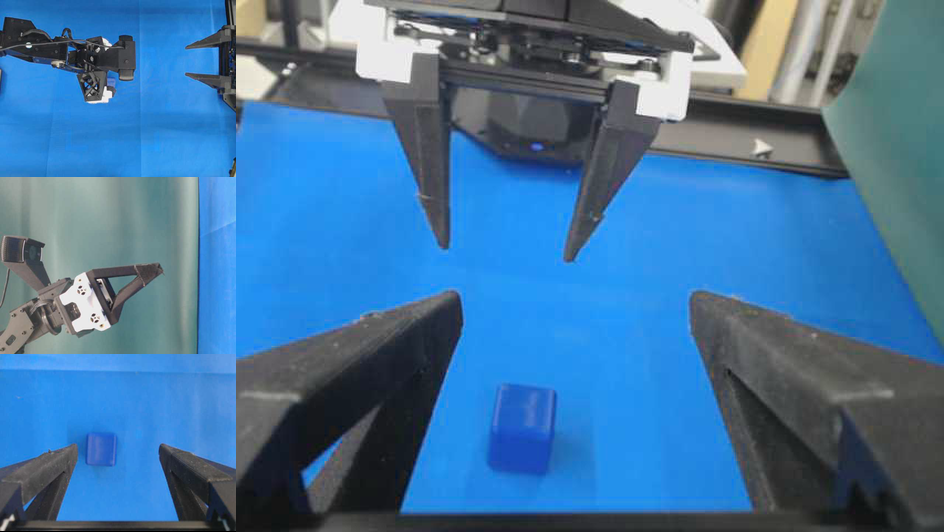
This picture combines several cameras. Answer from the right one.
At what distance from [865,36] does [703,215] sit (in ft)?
7.894

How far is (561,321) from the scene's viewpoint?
58.2 cm

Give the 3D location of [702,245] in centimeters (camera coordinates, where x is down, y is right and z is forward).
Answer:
(-2.9, 11.1, 68.9)

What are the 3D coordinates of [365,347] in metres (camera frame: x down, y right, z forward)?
(0.011, -0.034, 0.110)

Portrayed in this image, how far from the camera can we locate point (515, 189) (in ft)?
2.362

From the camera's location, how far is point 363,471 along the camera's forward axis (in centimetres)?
12.0

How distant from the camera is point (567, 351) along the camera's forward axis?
556 millimetres

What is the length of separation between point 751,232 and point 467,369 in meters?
0.337

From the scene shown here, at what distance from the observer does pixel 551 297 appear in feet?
1.975

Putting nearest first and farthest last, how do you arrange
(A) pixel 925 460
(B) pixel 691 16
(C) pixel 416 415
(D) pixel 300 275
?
(A) pixel 925 460 → (C) pixel 416 415 → (D) pixel 300 275 → (B) pixel 691 16

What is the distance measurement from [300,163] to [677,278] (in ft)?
1.221

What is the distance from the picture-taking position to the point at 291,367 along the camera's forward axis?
0.100 m

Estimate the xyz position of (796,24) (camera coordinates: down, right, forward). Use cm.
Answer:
(-87.0, 72.6, 249.1)

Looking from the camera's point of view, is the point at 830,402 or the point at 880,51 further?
the point at 880,51

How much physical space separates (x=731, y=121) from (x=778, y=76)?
182.4cm

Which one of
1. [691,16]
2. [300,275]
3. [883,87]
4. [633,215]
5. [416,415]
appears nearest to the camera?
[416,415]

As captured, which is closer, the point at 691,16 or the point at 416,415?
the point at 416,415

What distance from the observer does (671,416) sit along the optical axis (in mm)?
522

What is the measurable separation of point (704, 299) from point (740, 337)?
0.024 meters

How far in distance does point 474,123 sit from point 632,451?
1.431 feet

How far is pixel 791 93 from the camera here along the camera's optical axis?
102.30 inches

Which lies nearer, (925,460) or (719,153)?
(925,460)

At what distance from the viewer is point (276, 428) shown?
8.1 centimetres
